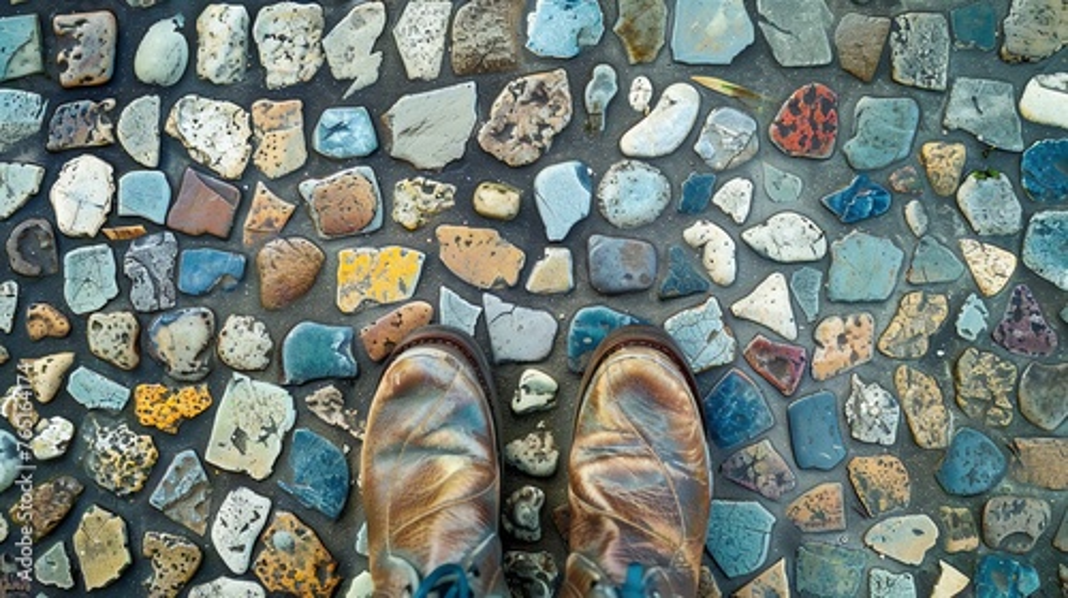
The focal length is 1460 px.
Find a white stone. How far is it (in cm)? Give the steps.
Pixel: (240, 526)
Edges: (229, 567), (248, 490)
Size in the image = √((248 - 229)² + (567 - 490)²) = 79 px
Actual size ≈ 6.3 cm
Depth = focal length × actual size / size in the image = 1460 × 6.3 / 79 = 116.4 cm
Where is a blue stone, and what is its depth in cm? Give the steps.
Pixel: (317, 473)
Edges: (300, 428), (334, 517)
Size in the image = √((334 - 300)² + (517 - 428)²) = 95 px
Actual size ≈ 7.6 cm
Depth = focal length × actual size / size in the image = 1460 × 7.6 / 95 = 116.8 cm
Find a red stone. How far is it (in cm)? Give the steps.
Pixel: (808, 122)
Edges: (793, 154), (823, 86)
Size in the image = √((823 - 793)² + (154 - 86)²) = 74 px
Actual size ≈ 5.8 cm
Depth = focal length × actual size / size in the image = 1460 × 5.8 / 74 = 114.4 cm
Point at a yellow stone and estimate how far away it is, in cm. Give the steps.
Pixel: (377, 276)
Edges: (338, 287), (421, 263)
Size in the image = √((421 - 338)² + (287 - 263)²) = 86 px
Actual size ≈ 6.9 cm
Depth = focal length × actual size / size in the image = 1460 × 6.9 / 86 = 117.1 cm
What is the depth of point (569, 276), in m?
1.15
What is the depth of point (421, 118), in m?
1.15
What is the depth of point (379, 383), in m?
1.14
